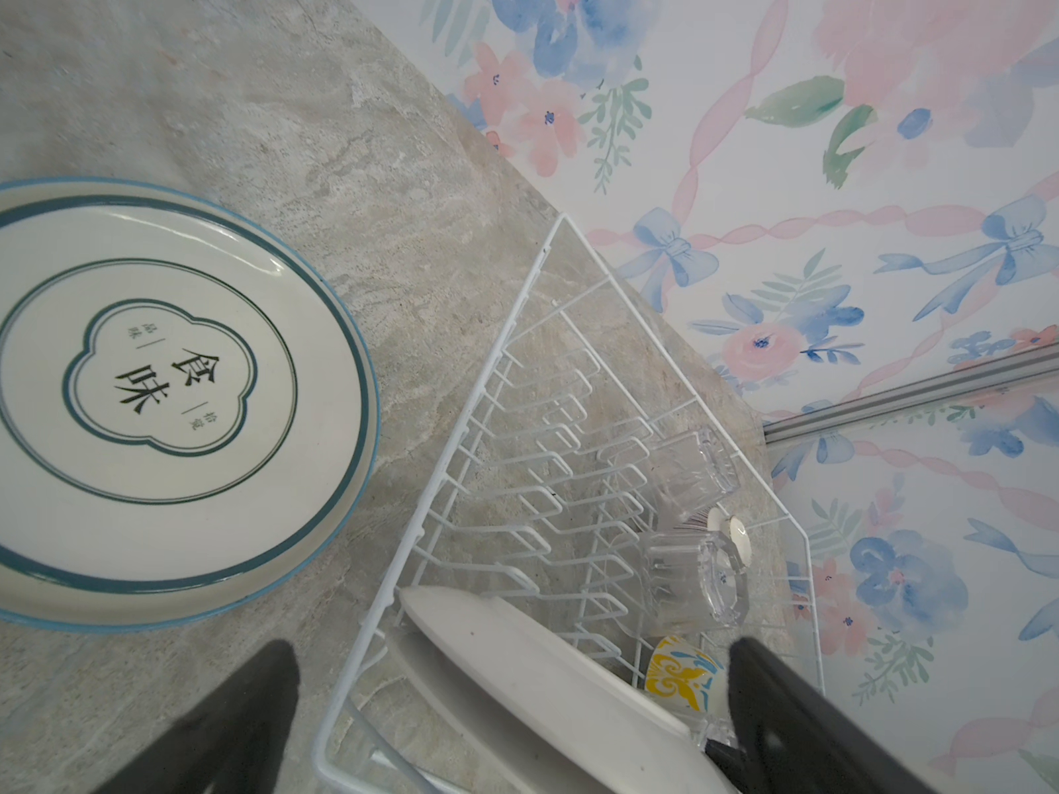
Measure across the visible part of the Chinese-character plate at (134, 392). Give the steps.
Actual size ~ 20.1 cm
Edge pixels: (133, 183), (133, 627)
Size in pixels = 627 - 183 = 444 px
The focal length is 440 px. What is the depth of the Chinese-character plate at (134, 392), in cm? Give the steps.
Depth = focal length * actual size / size in pixels = 440 * 20.1 / 444 = 19.9 cm
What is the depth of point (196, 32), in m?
0.30
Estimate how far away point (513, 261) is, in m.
0.47
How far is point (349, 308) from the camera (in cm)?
32.0
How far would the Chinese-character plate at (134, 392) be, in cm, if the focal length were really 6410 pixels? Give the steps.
Depth = focal length * actual size / size in pixels = 6410 * 20.1 / 444 = 290.2 cm
